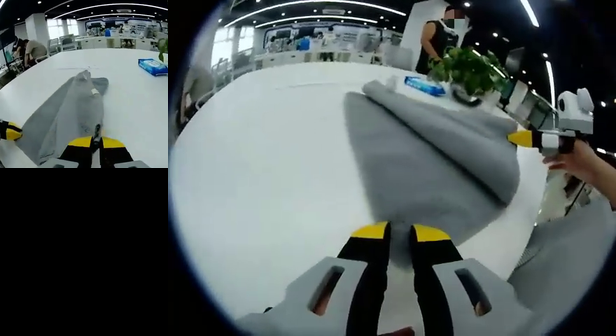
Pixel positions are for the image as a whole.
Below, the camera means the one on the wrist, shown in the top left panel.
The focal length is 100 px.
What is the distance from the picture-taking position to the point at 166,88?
0.268 meters

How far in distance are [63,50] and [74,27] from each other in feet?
13.684

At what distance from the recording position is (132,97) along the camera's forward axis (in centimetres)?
27.1

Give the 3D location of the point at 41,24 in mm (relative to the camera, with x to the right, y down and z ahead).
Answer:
(-1952, -2663, 3447)

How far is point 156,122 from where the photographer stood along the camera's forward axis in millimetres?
172

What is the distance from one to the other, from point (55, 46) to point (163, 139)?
10.227 feet

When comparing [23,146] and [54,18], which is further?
[54,18]

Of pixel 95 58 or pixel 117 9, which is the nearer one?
pixel 95 58

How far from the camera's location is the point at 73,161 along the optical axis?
55 mm

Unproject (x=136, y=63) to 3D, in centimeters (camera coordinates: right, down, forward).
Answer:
(30.9, -12.8, 51.0)

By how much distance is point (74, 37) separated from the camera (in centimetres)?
262.3

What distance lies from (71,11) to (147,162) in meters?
6.031

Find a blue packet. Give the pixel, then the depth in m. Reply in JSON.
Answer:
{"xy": [153, 66], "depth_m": 0.367}

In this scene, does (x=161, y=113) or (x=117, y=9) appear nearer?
(x=161, y=113)

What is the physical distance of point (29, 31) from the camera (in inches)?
131.20

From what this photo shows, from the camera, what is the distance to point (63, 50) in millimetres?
2764

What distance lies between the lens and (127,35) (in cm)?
264.3

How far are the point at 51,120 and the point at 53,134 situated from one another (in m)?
0.056

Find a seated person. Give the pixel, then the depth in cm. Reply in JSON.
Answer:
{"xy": [33, 49], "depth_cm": 184.8}
